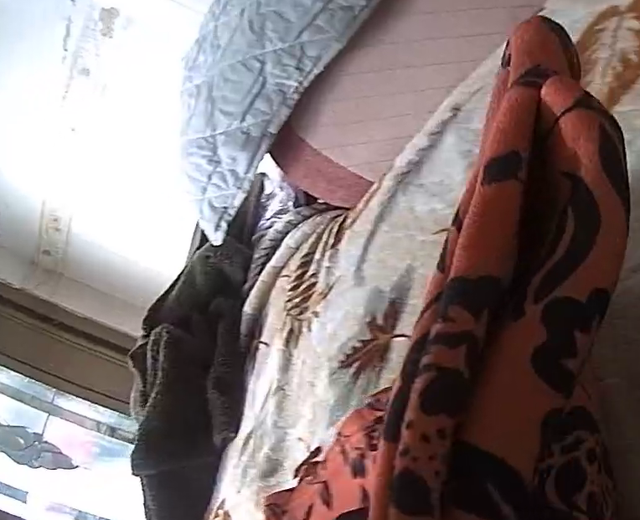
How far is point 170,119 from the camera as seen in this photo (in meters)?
1.050

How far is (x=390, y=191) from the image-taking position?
598 millimetres

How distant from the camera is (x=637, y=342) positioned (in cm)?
21.4

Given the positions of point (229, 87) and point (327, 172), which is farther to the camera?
point (327, 172)

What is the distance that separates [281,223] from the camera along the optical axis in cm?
83.3

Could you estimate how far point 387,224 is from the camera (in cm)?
56.4

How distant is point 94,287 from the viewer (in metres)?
1.453

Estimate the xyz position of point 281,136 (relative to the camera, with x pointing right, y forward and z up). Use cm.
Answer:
(-6.2, 74.0, 17.9)

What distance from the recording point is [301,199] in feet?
2.737

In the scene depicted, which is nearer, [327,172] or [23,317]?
[327,172]

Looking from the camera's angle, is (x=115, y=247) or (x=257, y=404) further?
(x=115, y=247)

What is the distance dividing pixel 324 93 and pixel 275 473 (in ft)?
1.533

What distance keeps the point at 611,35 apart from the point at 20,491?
141.3cm

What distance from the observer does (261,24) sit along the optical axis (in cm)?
57.6

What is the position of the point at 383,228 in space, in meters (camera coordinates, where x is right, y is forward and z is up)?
(0.070, 0.570, 0.035)

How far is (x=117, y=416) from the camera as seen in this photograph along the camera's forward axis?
1.293 m

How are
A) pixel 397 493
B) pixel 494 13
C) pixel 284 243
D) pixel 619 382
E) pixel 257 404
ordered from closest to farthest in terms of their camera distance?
pixel 397 493 → pixel 619 382 → pixel 494 13 → pixel 257 404 → pixel 284 243

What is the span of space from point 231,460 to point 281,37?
0.572 m

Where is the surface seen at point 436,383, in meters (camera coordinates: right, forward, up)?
(0.019, 0.080, -0.020)

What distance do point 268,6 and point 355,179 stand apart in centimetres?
28.1

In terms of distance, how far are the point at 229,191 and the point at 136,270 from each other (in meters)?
0.773

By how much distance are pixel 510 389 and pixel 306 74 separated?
57.1 cm

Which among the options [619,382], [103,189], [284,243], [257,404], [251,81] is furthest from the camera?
[103,189]
